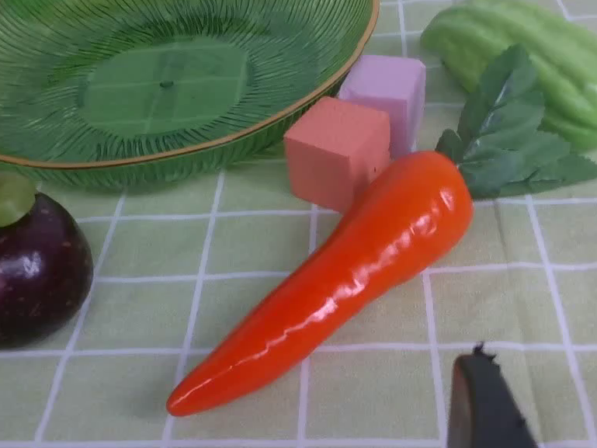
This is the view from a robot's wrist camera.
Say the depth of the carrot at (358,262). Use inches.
10.3

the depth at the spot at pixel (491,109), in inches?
11.7

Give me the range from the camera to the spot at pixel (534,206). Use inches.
12.2

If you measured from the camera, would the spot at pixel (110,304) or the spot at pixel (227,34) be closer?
spot at pixel (110,304)

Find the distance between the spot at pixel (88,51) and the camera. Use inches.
17.9

